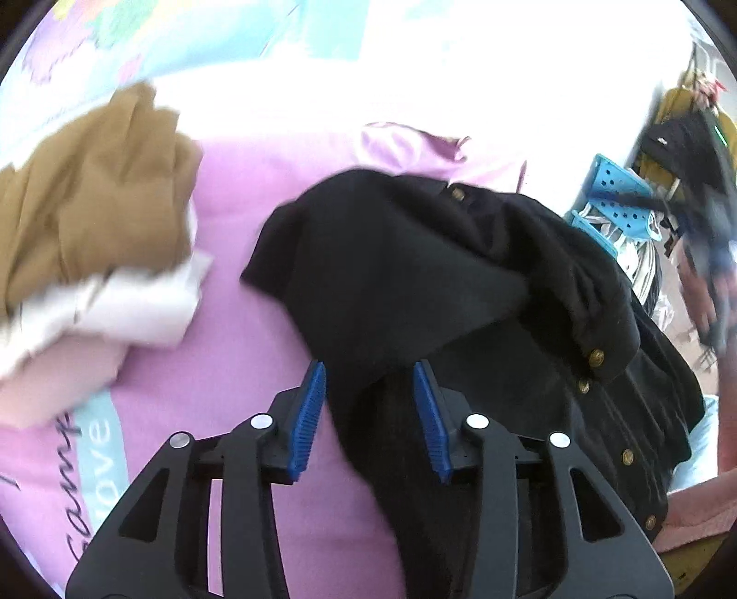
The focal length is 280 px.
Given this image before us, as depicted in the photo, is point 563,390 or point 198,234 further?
point 198,234

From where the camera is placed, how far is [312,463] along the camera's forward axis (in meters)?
0.132

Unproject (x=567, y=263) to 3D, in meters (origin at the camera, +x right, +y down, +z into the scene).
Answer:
(0.146, -0.025, 0.171)

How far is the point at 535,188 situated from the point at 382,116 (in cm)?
45.4

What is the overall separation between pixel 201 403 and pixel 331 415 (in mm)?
80

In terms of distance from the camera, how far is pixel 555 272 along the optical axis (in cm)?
17.3

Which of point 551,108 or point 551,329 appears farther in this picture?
point 551,108

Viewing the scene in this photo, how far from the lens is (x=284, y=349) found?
17.6cm

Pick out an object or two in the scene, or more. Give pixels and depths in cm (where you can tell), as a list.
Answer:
- blue perforated basket [631,221]
- pink sheet [230,346]: 16.9 cm
- black jacket [414,276]

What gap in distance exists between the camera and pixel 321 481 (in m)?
0.126

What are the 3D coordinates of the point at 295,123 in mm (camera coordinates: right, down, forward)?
(-90, -214, 294)

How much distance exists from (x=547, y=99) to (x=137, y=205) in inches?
25.25

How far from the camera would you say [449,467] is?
62mm

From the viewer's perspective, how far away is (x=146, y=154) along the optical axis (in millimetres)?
120

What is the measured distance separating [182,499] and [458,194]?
33.3 centimetres

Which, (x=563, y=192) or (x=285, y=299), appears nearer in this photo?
(x=285, y=299)

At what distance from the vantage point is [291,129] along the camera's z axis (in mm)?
290

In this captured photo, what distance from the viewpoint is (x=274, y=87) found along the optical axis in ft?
0.811
